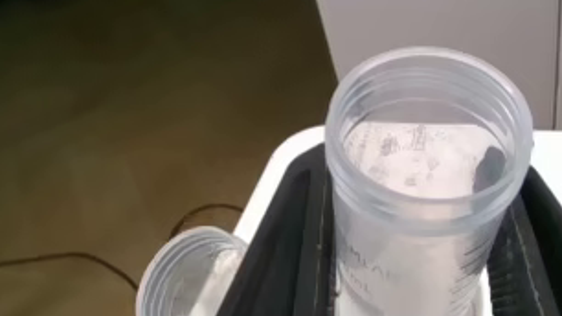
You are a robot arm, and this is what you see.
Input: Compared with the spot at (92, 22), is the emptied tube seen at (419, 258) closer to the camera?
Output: yes
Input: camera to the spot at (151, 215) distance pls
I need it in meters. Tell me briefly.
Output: The spot at (151, 215) lies at roughly 1.520m from the camera.
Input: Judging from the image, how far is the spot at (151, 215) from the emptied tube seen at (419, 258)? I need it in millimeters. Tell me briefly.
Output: The spot at (151, 215) and the emptied tube seen at (419, 258) are 1466mm apart.
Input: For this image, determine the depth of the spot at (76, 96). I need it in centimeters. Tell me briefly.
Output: Along the camera's viewing axis, the spot at (76, 96) is 201.5cm out.
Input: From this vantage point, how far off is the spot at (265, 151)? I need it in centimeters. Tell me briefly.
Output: From where the picture was taken, the spot at (265, 151) is about 156.3cm away.
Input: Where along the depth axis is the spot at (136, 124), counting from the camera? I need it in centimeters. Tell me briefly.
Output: Measured from the camera, the spot at (136, 124) is 180.3cm away.
